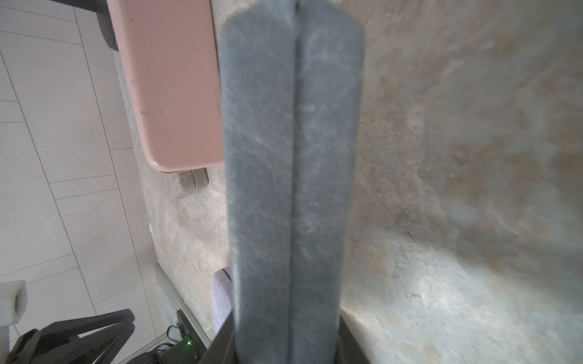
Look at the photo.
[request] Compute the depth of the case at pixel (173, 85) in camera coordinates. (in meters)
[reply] around 0.173 m
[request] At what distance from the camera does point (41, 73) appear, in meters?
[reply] around 0.445 m
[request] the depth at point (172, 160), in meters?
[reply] around 0.180 m
